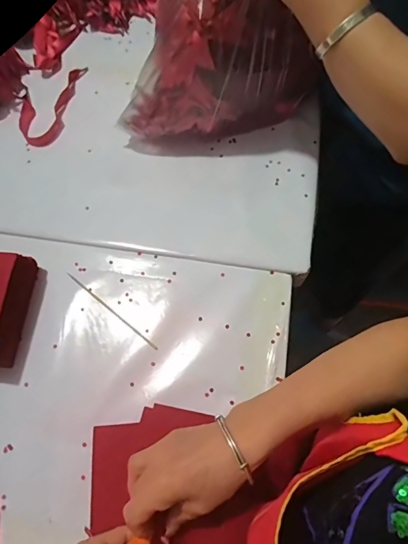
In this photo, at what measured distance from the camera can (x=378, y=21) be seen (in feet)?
1.137

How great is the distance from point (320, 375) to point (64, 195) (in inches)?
17.52

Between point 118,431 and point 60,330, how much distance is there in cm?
15.4

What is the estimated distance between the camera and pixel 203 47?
442 mm

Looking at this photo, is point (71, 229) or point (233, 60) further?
point (71, 229)

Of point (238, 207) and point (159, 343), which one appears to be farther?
point (238, 207)

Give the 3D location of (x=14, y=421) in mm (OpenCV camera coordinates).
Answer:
(-236, 186, 475)

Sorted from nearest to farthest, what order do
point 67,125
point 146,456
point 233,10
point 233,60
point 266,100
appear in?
point 146,456, point 233,10, point 233,60, point 266,100, point 67,125

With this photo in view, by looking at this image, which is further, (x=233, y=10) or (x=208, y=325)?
(x=208, y=325)

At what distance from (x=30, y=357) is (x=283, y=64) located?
506 millimetres

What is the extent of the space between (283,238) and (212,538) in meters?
0.359

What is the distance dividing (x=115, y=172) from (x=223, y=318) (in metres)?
0.280

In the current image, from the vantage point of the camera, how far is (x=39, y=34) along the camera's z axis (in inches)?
26.72

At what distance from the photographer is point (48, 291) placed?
0.528 m

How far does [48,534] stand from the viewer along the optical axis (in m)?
0.429

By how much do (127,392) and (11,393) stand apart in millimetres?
150

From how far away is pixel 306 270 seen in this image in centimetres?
51.5

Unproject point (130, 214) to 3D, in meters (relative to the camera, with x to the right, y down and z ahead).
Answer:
(-0.109, -0.085, 0.560)

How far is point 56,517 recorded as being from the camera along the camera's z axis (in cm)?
43.6

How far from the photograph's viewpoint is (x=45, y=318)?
517mm

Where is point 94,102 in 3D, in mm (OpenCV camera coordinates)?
(-183, -284, 638)

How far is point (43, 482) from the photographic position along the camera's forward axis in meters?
0.449

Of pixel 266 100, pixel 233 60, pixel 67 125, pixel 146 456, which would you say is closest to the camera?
pixel 146 456
